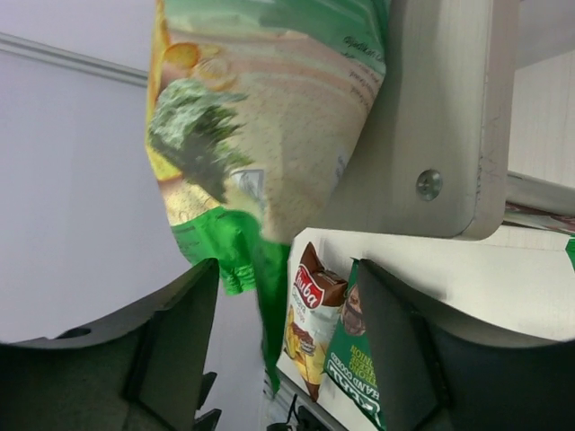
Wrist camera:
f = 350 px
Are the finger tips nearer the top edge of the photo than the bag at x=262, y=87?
No.
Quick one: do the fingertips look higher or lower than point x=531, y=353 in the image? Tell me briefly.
In the image, the fingertips appear higher than point x=531, y=353.
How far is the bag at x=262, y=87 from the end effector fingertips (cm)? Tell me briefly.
7.6 cm in a straight line.
